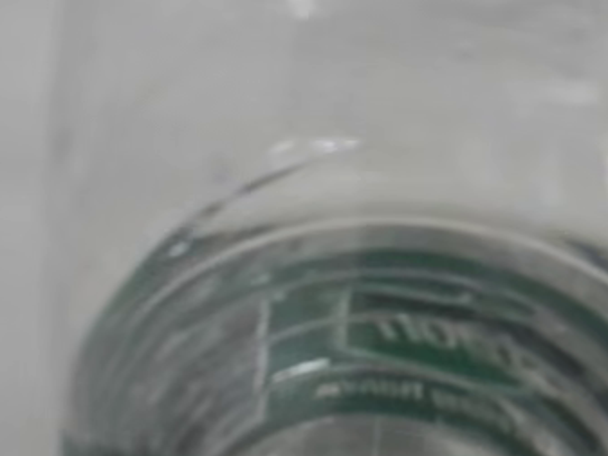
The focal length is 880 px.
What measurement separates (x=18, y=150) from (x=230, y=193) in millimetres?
86

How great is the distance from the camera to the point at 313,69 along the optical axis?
39.3 centimetres

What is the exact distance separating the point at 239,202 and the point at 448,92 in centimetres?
12.7

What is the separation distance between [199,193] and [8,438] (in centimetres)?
12.1

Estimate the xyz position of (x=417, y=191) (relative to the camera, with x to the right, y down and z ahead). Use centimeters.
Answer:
(4.0, -1.3, 30.8)

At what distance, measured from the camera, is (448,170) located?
1.059ft

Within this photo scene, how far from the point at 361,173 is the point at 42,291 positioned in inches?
4.70

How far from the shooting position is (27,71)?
40.6 cm

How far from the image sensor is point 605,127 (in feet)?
1.163

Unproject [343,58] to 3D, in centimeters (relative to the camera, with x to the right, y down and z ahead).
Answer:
(1.8, -7.8, 40.3)

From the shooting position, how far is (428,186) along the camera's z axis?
313 mm

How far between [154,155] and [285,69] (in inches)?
3.61

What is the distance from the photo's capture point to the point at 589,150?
1.108ft

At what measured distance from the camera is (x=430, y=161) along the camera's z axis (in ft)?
1.076

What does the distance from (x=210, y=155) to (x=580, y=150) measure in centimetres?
14.2

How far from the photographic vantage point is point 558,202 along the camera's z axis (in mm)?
304

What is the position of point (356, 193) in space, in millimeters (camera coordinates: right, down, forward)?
(18, -12, 306)

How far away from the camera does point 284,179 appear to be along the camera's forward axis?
1.025 ft
